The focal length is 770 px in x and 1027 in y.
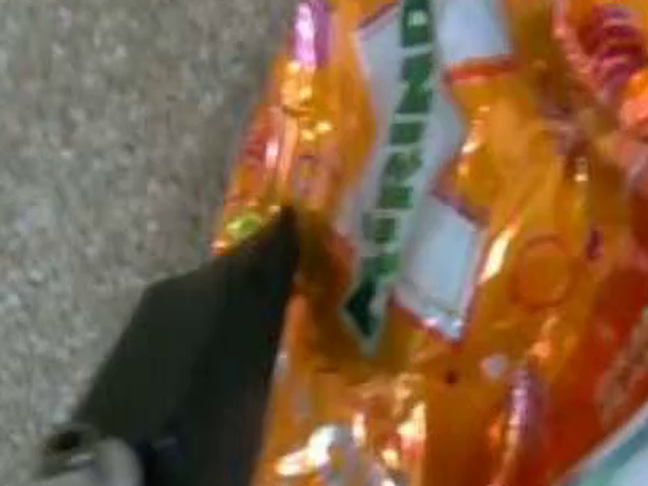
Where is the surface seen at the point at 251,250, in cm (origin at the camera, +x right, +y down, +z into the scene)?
(-0.9, 0.1, 10.8)

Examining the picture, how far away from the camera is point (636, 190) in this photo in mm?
95

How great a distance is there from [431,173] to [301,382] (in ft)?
0.10

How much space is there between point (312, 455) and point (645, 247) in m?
0.05

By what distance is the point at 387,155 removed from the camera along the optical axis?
0.367ft

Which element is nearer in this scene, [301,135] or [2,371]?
[301,135]

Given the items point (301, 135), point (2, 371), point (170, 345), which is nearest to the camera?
point (170, 345)

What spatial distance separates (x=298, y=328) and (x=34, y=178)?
0.07 metres

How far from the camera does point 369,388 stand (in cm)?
10.9

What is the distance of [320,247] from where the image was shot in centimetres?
11.7

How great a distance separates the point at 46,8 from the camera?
0.16 m

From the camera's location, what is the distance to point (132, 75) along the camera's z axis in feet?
0.51

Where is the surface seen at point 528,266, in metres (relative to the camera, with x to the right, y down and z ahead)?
(0.027, 0.002, 0.101)

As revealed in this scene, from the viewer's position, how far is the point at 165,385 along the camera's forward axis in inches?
3.46

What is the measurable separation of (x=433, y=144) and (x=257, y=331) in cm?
3.1

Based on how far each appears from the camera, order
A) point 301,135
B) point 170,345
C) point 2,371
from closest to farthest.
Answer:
point 170,345
point 301,135
point 2,371

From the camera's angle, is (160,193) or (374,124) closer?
(374,124)

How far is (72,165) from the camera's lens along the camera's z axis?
16.0 cm

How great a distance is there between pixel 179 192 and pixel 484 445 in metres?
0.08

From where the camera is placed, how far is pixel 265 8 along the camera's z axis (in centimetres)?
15.1

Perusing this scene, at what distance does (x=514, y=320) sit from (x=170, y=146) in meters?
0.08

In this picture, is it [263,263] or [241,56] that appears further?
[241,56]

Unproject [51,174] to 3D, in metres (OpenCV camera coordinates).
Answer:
(-0.052, -0.010, 0.161)
